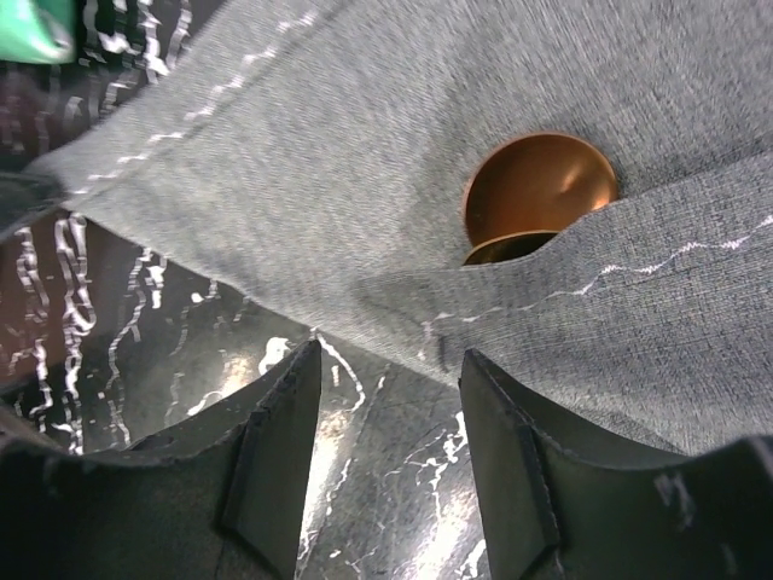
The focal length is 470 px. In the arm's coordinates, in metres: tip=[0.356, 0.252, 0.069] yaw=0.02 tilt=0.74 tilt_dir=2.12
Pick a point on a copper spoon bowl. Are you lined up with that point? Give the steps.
Copper spoon bowl: pixel (544, 180)
Where the gripper would land if lowered vertically: (443, 312)
Offset right in the image ≈ 0.040 m
Offset up in the image ≈ 0.053 m
Image right, in the arm's axes = (cos(yaw), sin(yaw)) = (cos(0.02), sin(0.02)) = (1.000, 0.020)
Image up, in the arm's axes = (-sin(yaw), cos(yaw)) = (-0.020, 1.000)
Move = offset right * image right + offset up * image up = 0.040 * (1.000, 0.020) + 0.053 * (-0.020, 1.000) = (0.039, 0.054) m
Target = tip + move = (0.356, 0.252) + (0.039, 0.054) = (0.395, 0.306) m
Distance to move = sqrt(0.039^2 + 0.054^2) = 0.067 m
Lined up (within 0.02 m)? 0.067 >= 0.02, so no
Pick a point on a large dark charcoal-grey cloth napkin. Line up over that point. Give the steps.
Large dark charcoal-grey cloth napkin: pixel (296, 166)
Where the gripper would land if lowered vertically: (443, 312)
Offset right in the image ≈ -0.068 m
Offset up in the image ≈ 0.060 m
Image right, in the arm's axes = (cos(yaw), sin(yaw)) = (cos(0.02), sin(0.02)) = (1.000, 0.020)
Image up, in the arm's axes = (-sin(yaw), cos(yaw)) = (-0.020, 1.000)
Move = offset right * image right + offset up * image up = -0.068 * (1.000, 0.020) + 0.060 * (-0.020, 1.000) = (-0.069, 0.059) m
Target = tip + move = (0.356, 0.252) + (-0.069, 0.059) = (0.287, 0.311) m
Distance to move = sqrt((-0.069)^2 + 0.059^2) = 0.091 m
Lined up to begin with (within 0.02 m)? 0.091 >= 0.02, so no
